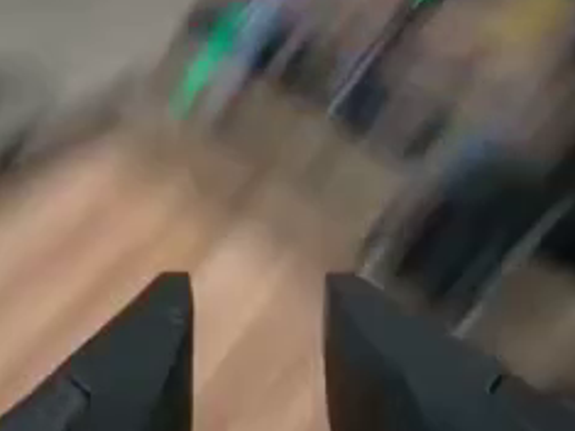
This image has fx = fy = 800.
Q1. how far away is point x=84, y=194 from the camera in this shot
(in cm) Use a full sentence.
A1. The z-distance from the camera to point x=84, y=194 is 74.1 cm.

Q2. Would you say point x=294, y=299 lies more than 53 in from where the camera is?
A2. no

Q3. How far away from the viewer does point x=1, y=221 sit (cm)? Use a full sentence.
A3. The depth of point x=1, y=221 is 65.1 cm.

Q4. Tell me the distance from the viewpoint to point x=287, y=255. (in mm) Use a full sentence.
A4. Point x=287, y=255 sits 829 mm from the camera.

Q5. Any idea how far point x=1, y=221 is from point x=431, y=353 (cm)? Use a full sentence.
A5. A straight line from point x=1, y=221 to point x=431, y=353 would be 62.5 cm long.

